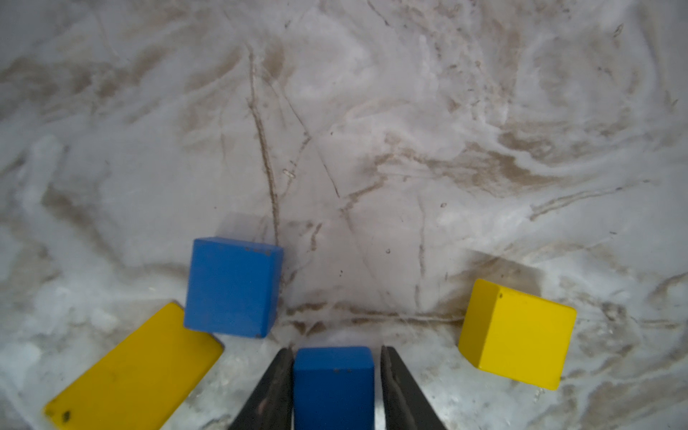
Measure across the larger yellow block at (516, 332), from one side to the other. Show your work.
Physical size ≈ 2.9 cm
Edges: (504, 376), (528, 294)
Size in the image = √((528 − 504)² + (376 − 294)²) = 85 px
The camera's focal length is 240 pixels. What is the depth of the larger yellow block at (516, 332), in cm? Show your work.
Distance from the camera = focal length × physical size ÷ size in the image = 240 × 2.9 ÷ 85 = 8.2 cm
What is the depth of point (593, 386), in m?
0.104
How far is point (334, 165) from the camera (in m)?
0.101
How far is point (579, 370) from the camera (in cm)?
10.4
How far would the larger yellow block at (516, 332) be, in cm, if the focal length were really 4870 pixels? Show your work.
Distance from the camera = focal length × physical size ÷ size in the image = 4870 × 2.9 ÷ 85 = 166.2 cm
